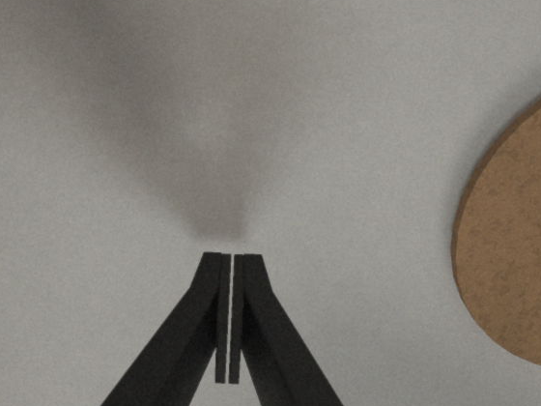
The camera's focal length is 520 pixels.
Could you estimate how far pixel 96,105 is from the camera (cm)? 13.7 cm.
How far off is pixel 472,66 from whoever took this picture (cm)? 14.0 cm.
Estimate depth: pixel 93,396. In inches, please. 6.8 in.
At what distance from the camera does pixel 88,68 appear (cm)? 13.3 cm.
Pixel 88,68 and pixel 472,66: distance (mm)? 101 mm.
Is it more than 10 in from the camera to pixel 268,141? No.
